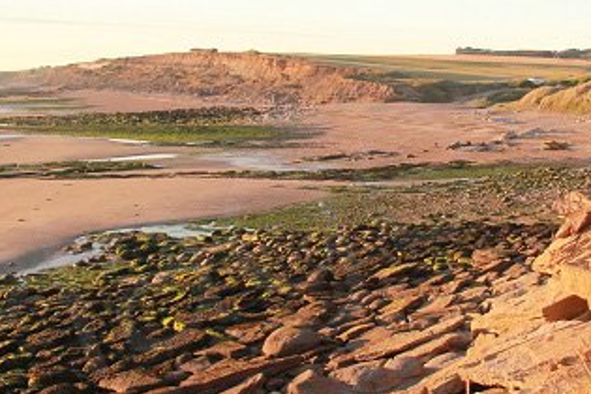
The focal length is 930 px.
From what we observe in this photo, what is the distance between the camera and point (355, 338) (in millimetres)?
10780

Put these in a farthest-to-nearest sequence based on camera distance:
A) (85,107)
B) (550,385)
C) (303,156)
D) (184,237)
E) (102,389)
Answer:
(85,107) > (303,156) > (184,237) > (102,389) > (550,385)

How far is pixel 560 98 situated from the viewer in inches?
1930

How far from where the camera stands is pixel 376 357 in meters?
9.76

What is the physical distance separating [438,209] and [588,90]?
105ft

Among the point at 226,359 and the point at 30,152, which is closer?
the point at 226,359

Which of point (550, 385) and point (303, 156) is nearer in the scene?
point (550, 385)

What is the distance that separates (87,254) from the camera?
16.3 m

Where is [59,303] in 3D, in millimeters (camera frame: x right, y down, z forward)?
(-3144, 1422, 12939)

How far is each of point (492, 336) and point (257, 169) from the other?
19.4m

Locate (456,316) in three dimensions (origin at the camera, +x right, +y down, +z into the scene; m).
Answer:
(1.88, 1.39, 10.79)

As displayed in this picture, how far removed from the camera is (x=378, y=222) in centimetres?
1815

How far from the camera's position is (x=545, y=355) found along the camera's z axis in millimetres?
6542

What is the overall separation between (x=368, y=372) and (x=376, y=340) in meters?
2.09

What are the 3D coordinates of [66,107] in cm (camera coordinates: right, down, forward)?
(-1650, -647, 7013)

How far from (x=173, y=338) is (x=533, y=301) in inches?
165

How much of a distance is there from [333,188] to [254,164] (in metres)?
6.69

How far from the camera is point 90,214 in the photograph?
20.1 m

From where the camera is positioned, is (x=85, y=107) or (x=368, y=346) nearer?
(x=368, y=346)

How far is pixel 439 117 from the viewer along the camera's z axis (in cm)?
4839

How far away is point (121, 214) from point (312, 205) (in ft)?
13.4

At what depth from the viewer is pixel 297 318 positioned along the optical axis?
11.8m

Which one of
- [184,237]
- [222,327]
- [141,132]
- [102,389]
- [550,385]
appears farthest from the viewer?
[141,132]
